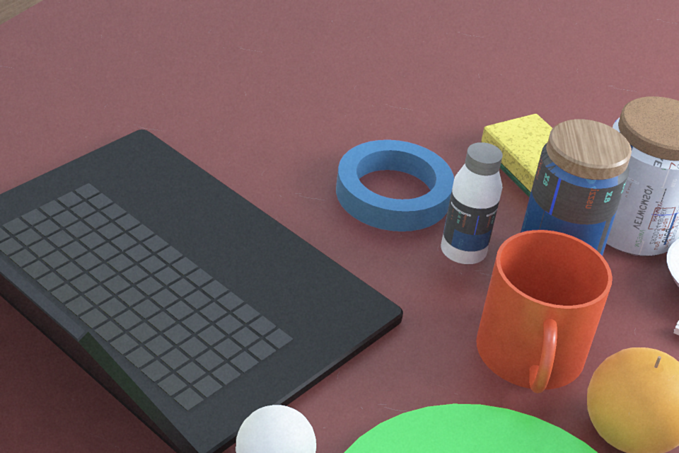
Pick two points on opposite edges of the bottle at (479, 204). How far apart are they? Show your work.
Actual size ≈ 4.1 cm
Edge pixels: (450, 198), (497, 208)
Apparent size = √((497 - 450)² + (208 - 198)²) = 48 px
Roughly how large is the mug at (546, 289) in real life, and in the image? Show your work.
Actual size ≈ 12.7 cm
Edge pixels: (515, 384), (565, 234)
Apparent size = √((565 - 515)² + (384 - 234)²) = 158 px
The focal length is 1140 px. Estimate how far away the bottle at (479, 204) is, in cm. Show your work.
Distance from the camera = focal length × actual size / apparent size = 1140 × 4.1 / 48 = 97.4 cm
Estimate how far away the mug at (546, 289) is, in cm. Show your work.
Distance from the camera = focal length × actual size / apparent size = 1140 × 12.7 / 158 = 91.6 cm
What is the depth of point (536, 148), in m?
1.124
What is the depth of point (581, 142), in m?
0.929
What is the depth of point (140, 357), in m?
0.882
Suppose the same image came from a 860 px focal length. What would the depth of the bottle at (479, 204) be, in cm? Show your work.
Distance from the camera = focal length × actual size / apparent size = 860 × 4.1 / 48 = 73.5 cm
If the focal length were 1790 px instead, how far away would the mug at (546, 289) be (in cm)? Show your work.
Distance from the camera = focal length × actual size / apparent size = 1790 × 12.7 / 158 = 143.9 cm
